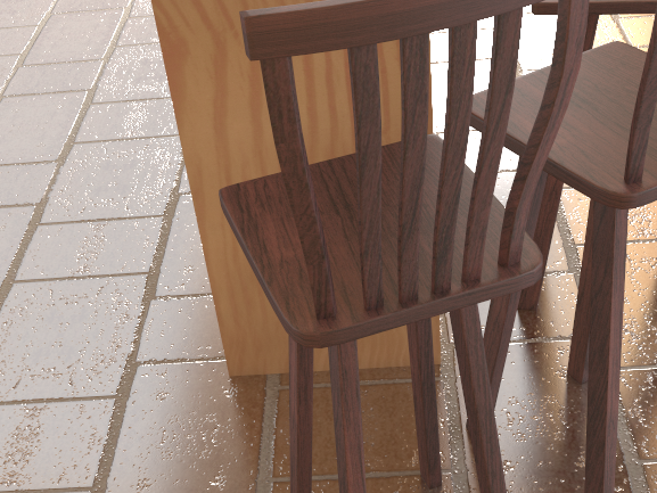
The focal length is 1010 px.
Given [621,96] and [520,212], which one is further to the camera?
[621,96]

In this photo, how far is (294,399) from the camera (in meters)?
1.86

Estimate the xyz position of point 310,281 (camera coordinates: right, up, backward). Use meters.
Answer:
(-0.02, -0.05, -1.31)

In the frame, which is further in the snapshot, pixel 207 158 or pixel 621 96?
pixel 207 158

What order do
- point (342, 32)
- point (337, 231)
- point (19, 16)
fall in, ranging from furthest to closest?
1. point (19, 16)
2. point (337, 231)
3. point (342, 32)

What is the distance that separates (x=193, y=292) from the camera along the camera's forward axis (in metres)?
2.86

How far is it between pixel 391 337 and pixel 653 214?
984 mm

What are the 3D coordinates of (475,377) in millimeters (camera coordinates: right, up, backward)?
(231, -206, -1580)

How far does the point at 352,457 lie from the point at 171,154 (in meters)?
2.13

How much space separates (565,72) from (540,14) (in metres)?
1.02

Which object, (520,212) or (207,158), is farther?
(207,158)

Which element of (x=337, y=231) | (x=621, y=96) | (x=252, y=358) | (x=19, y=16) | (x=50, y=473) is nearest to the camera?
(x=337, y=231)

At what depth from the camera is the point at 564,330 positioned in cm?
258

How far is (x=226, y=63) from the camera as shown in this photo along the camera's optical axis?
2055 millimetres

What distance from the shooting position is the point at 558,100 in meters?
1.22

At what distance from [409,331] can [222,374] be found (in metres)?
0.82

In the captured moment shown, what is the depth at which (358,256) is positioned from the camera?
147cm

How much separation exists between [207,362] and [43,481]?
51 centimetres

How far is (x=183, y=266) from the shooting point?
2.96 m

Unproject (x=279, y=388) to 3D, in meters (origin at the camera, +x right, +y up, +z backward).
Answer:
(-0.12, -0.35, -2.50)

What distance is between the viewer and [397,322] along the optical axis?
4.48 ft

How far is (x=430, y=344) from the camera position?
187 cm

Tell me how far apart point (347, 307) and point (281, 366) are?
3.89ft
